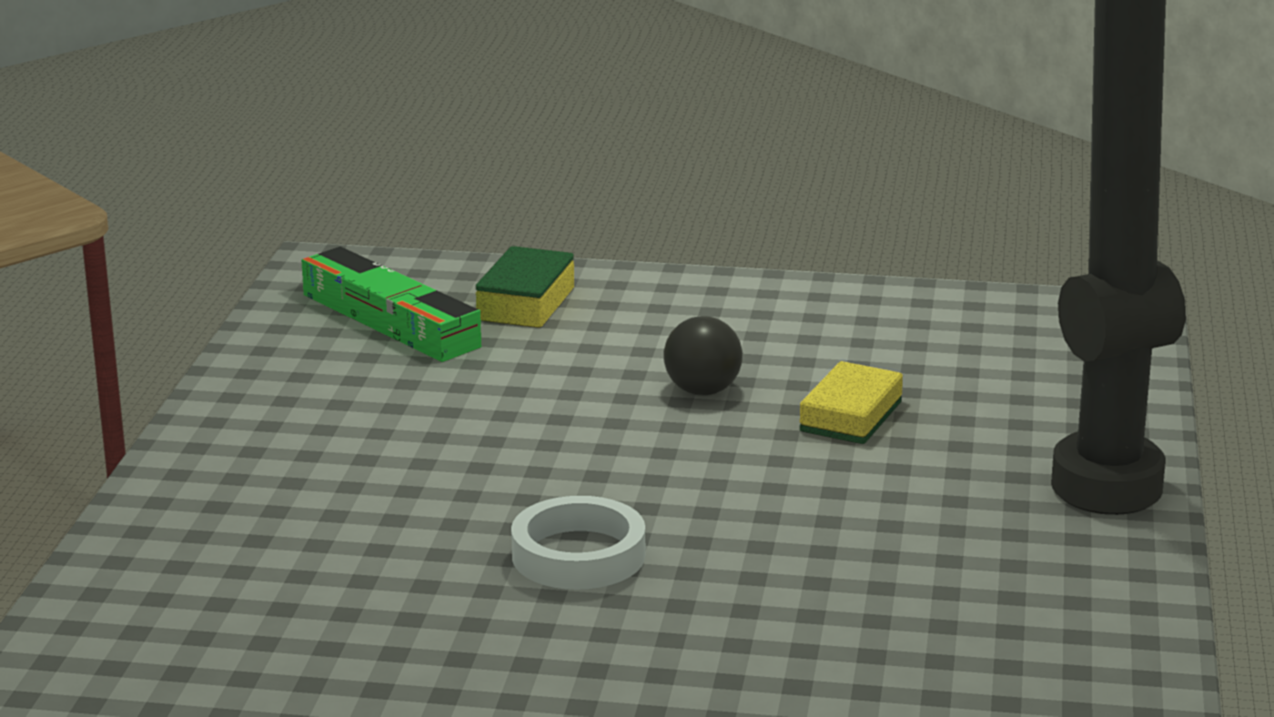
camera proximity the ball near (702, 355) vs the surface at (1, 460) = ball near (702, 355)
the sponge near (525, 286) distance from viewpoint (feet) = 7.4
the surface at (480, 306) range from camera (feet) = 7.4
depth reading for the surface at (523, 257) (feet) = 7.6
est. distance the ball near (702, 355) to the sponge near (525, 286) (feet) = 0.8
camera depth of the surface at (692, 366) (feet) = 6.9
